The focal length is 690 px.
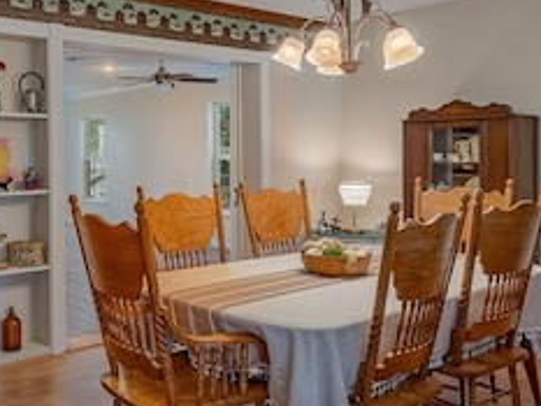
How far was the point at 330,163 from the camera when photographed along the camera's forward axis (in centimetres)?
607

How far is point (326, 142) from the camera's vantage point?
602cm

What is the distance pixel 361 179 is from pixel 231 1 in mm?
1936

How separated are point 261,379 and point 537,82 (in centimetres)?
348

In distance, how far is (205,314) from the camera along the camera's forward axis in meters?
2.36

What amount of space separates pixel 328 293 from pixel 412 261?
0.49m

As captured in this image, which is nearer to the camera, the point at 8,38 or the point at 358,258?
the point at 358,258

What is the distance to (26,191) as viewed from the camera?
399 cm

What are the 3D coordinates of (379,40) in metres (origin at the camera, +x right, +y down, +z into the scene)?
(0.86, -1.36, 5.89)

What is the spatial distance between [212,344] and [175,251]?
1.16 meters

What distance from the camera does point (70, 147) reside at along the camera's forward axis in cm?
1021

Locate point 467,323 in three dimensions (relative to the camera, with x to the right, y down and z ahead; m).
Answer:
(0.71, 0.44, 2.76)

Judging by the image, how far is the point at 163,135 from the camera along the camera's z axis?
8953mm

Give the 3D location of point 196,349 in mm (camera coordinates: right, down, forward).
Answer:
(-251, 469, 2243)

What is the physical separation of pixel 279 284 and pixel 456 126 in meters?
2.80

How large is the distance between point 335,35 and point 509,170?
7.75 ft

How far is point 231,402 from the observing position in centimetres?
225

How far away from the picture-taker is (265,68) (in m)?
5.50

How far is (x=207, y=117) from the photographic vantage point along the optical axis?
8433 mm
